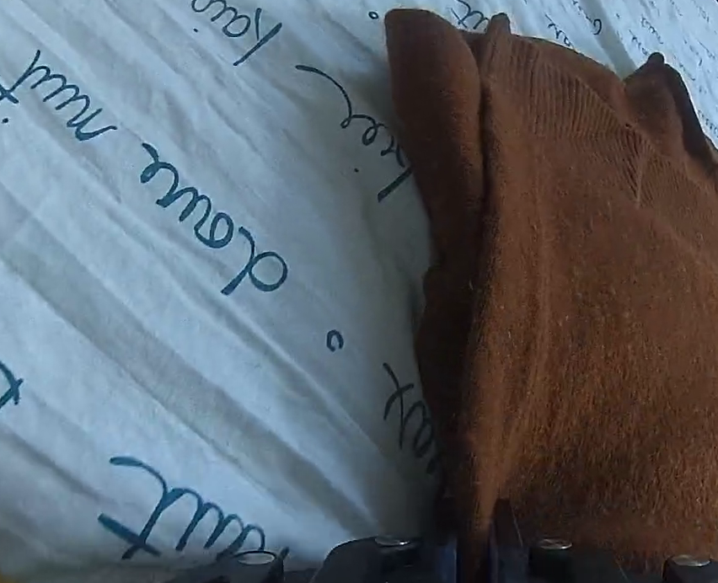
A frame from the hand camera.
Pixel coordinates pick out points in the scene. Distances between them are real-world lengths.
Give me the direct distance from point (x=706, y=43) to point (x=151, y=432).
roughly 0.70 m

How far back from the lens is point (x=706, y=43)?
roughly 0.58 m

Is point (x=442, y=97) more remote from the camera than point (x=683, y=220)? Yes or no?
no

